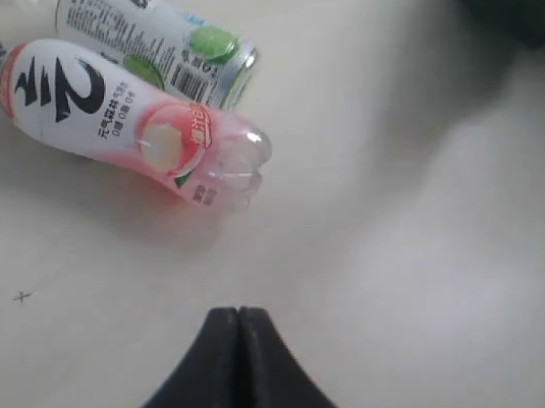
gripper opening for the green lime label @ (215, 45) = 3.3 centimetres
camera depth of the green lime label @ (215, 45) = 34.8 centimetres
depth of the bottle @ (66, 96) = 30.4 centimetres
d(the bottle @ (66, 96), the green lime label @ (215, 45)) = 10.8 centimetres
